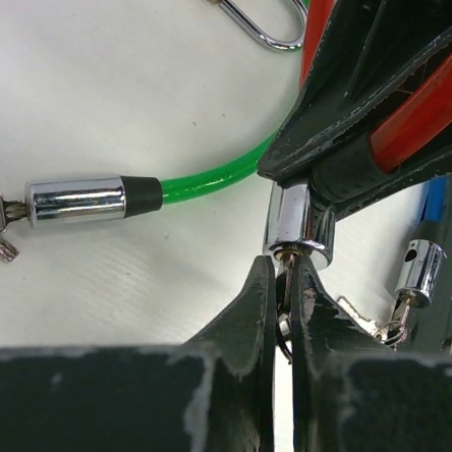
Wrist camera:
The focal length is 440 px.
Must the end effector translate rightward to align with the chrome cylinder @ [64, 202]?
No
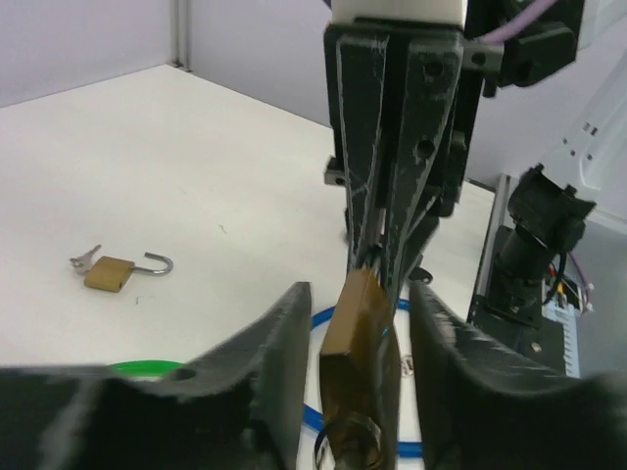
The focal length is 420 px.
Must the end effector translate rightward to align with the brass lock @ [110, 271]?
No
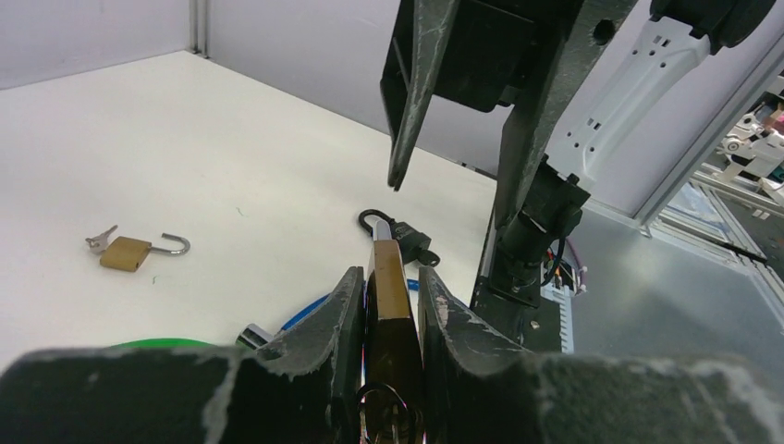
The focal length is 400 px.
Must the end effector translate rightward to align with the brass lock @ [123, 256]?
No
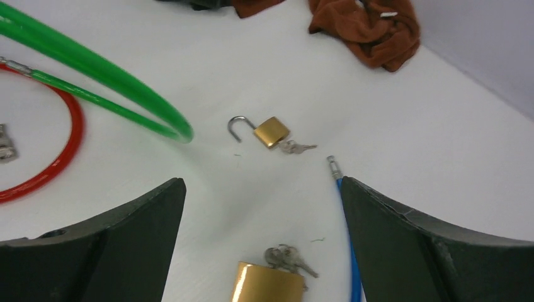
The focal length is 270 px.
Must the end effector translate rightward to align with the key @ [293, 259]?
Yes
